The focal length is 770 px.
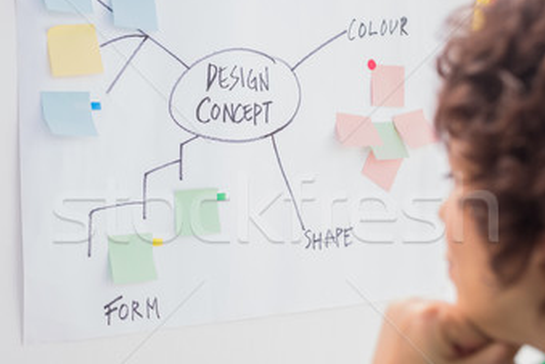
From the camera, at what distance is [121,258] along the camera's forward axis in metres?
1.29

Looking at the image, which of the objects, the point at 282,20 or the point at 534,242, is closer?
the point at 534,242

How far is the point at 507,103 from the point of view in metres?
0.54

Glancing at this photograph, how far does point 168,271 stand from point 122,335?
0.13 m

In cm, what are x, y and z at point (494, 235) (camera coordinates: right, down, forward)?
(16, 4, 57)

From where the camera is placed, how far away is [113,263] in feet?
4.19

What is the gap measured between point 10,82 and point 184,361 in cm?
56

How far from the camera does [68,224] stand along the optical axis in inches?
49.0

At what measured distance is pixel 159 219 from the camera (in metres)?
1.32

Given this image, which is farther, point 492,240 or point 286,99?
point 286,99

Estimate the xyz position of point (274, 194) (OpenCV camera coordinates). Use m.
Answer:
(0.00, 0.02, 1.44)

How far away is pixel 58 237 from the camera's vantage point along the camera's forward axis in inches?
48.7

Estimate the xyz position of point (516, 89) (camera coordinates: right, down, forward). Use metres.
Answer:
(0.17, -0.06, 0.54)

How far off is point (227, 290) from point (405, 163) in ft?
1.56

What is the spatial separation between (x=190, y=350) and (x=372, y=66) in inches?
25.9

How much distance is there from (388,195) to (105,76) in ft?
2.08

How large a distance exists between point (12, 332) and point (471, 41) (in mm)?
910

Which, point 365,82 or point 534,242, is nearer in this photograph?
point 534,242

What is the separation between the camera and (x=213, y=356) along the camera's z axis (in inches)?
55.0

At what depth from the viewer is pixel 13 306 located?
1.21 metres

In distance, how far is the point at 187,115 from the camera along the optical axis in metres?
1.34
